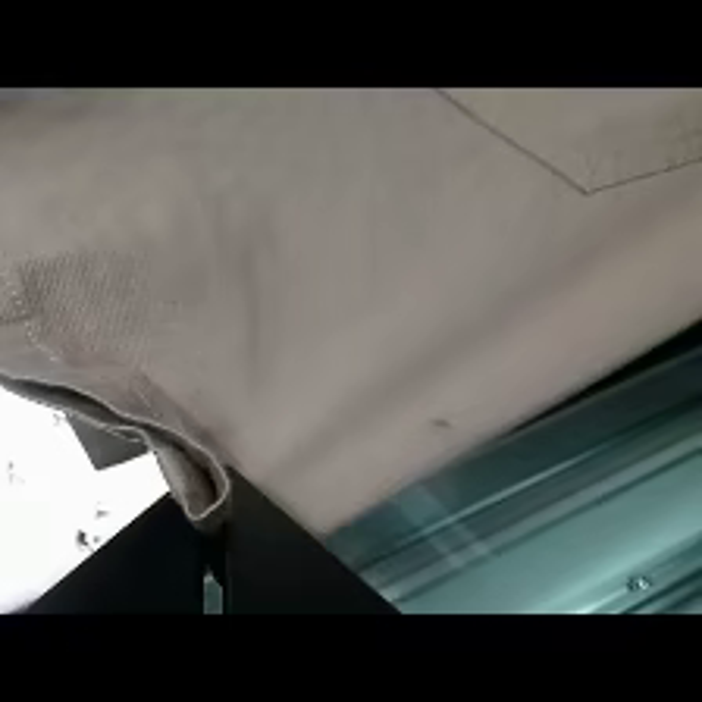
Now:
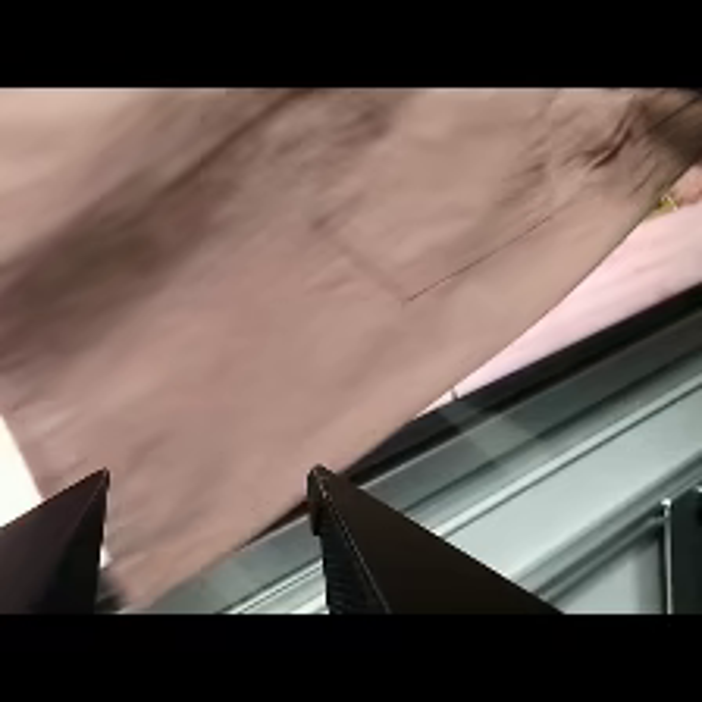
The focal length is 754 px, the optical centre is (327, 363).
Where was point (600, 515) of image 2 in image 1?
out of view
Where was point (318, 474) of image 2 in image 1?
on the gripper
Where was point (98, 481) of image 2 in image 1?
on the gripper
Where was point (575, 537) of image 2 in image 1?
out of view
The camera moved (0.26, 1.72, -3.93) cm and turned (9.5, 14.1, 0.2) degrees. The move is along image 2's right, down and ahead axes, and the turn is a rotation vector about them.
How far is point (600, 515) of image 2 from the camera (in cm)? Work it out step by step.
In image 1: out of view, so can't triangulate
Depth by eye ~ 42.4 cm
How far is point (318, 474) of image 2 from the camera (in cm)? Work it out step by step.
In image 1: it moves with the camera, so can't triangulate
Depth by eye ~ 15.9 cm
